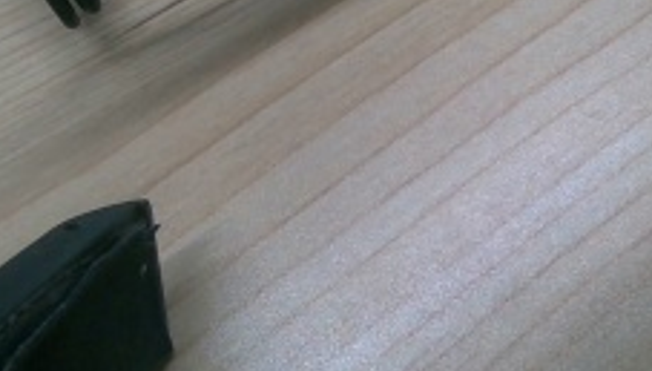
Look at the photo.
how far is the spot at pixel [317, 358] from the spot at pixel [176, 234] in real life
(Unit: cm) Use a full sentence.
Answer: The distance of the spot at pixel [176, 234] from the spot at pixel [317, 358] is about 3.2 cm.
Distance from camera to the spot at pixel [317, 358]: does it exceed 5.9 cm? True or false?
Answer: True.
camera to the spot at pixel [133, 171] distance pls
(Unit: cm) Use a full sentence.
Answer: The spot at pixel [133, 171] has a depth from the camera of 11.4 cm.
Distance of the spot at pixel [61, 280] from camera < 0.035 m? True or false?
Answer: False.
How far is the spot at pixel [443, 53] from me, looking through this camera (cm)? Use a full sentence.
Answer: Seen from the camera, the spot at pixel [443, 53] lies at a depth of 11.7 cm.
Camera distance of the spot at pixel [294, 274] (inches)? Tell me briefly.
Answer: The depth of the spot at pixel [294, 274] is 4.0 in.
